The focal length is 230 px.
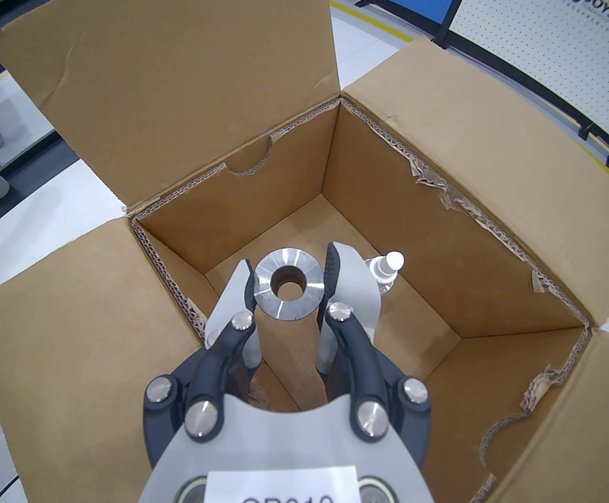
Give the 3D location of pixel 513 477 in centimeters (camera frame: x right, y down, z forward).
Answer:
(13.4, 13.5, 12.4)

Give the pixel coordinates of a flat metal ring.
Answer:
(287,285)

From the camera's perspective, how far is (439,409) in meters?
0.217

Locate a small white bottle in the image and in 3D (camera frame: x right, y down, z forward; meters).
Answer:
(384, 267), at (0.075, 0.012, 0.194)

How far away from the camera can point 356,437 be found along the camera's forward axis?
2.53 inches

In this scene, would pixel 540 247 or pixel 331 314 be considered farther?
pixel 540 247

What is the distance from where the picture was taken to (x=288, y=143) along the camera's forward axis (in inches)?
9.01

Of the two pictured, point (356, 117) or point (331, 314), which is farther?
point (356, 117)

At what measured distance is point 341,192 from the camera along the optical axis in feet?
1.050

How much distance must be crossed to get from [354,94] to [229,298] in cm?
23.0

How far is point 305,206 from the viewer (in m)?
0.361

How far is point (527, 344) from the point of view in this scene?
197 mm

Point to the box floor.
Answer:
(304, 224)

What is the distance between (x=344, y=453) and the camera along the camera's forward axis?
62 mm

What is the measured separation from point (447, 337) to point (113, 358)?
1.145 ft

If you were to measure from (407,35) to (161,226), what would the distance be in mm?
2370

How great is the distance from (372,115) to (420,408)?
23.4 cm

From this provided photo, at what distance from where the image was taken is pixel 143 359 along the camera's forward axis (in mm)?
140

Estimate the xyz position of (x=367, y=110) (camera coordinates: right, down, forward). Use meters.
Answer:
(0.070, -0.139, 0.215)

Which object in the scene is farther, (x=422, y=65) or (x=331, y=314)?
(x=422, y=65)
